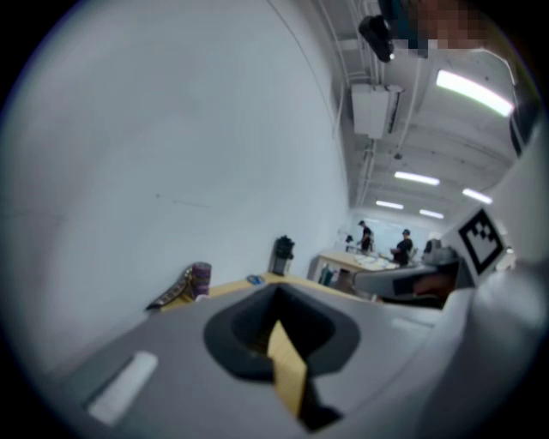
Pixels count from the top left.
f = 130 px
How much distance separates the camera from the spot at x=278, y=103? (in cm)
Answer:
About 44 centimeters.
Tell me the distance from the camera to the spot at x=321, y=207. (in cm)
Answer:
About 123 centimeters.
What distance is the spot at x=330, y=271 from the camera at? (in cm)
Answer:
About 207 centimeters.
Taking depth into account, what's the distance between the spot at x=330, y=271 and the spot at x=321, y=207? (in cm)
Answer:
About 142 centimeters.
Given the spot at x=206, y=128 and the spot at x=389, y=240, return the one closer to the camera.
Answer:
The spot at x=206, y=128.
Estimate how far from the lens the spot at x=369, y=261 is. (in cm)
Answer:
About 129 centimeters.
